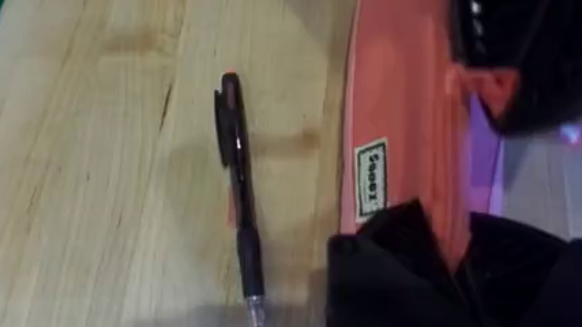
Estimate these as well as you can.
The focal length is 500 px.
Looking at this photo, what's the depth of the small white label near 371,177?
Around 207 millimetres.

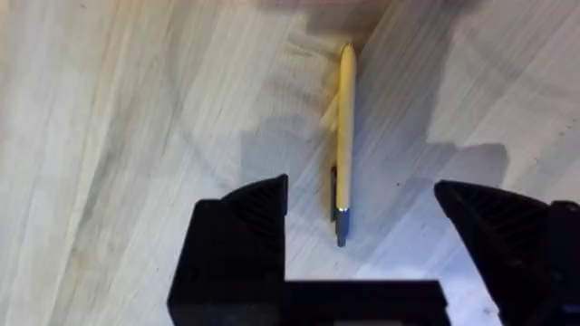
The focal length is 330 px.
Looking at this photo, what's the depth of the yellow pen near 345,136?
Around 225 millimetres.

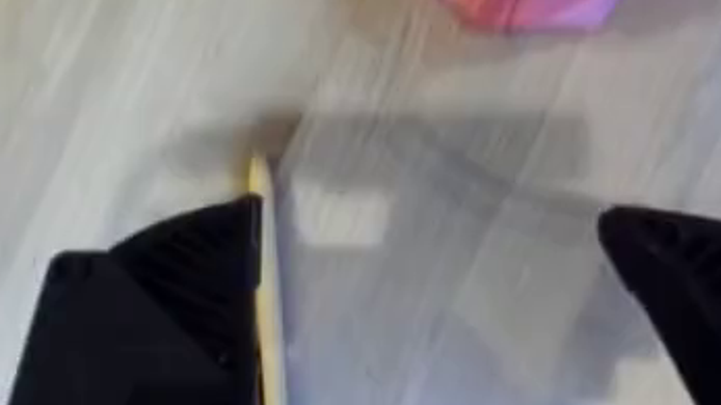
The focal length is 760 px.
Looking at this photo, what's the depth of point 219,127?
Around 326 millimetres.

